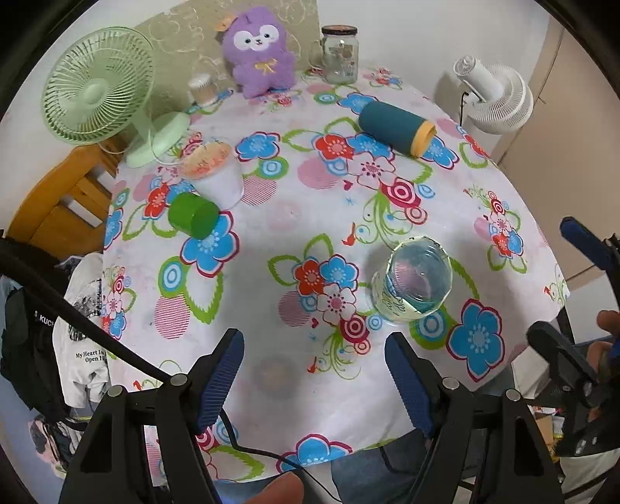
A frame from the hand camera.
What's the range from the camera to the spot at (362, 381)?
[A] 86 mm
[B] 54 mm
[C] 136 mm
[D] 217 mm
D
Work out which of the spot at (478, 200) and the spot at (207, 396) is closer to the camera.
[A] the spot at (478, 200)
[B] the spot at (207, 396)
B
From where this photo was taken, how far away is the spot at (417, 114)?
[A] 183 mm
[B] 354 mm
B
Between the spot at (367, 83) and the spot at (362, 381), what's the distance?
[A] 1108 mm
[B] 2169 mm
[C] 289 mm
[D] 566 mm
D
Figure out the depth difference between the spot at (367, 83) and the closer spot at (167, 233)
[A] 193 mm
[B] 106 mm
[C] 351 mm
B
What's the depth of the spot at (309, 92) in this frame?
[A] 394 mm
[B] 194 mm
A
